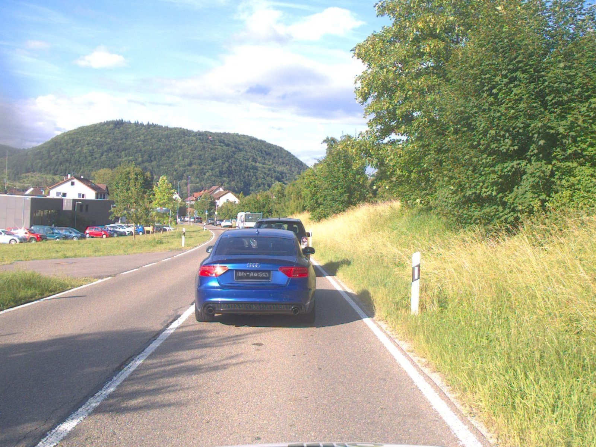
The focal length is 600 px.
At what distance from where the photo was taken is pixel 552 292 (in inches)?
327

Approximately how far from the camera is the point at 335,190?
187ft

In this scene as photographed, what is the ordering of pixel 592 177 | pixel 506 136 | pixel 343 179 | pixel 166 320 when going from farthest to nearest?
pixel 343 179 > pixel 506 136 > pixel 592 177 > pixel 166 320

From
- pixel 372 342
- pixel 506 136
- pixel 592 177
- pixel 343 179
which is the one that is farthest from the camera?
pixel 343 179

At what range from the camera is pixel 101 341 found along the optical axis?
7.51 metres

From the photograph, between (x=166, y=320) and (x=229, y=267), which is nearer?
(x=229, y=267)

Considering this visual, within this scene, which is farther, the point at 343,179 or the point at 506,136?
the point at 343,179

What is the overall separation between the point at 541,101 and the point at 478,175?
2.58m

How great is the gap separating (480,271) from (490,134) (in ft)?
22.5

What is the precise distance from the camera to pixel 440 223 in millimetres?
21966

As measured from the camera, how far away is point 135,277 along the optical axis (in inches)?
629

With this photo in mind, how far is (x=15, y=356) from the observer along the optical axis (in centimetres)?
668

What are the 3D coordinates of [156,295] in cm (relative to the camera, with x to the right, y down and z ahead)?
(-286, 139, 1223)

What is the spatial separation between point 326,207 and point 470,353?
58167 millimetres

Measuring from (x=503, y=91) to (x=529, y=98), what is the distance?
739 millimetres

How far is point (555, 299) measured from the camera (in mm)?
7028

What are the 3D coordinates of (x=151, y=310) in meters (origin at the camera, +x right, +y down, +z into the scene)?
(-2.51, 1.41, 10.32)

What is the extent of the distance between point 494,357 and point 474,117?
12.7 meters

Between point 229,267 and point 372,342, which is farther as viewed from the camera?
point 229,267

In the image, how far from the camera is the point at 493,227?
16.8m

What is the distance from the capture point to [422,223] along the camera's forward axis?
79.2 feet

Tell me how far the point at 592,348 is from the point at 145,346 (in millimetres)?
4874

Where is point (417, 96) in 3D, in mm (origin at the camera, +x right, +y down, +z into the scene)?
(4331, -4392, 21792)
